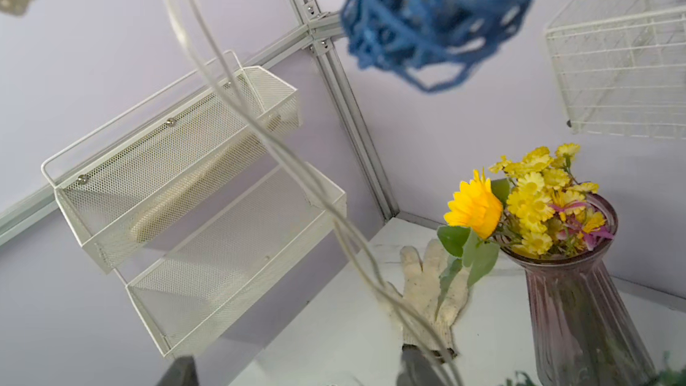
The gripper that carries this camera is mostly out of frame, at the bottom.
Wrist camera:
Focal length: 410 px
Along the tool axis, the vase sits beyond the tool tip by 0.202 m.
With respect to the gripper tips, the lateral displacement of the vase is 0.273 m right.
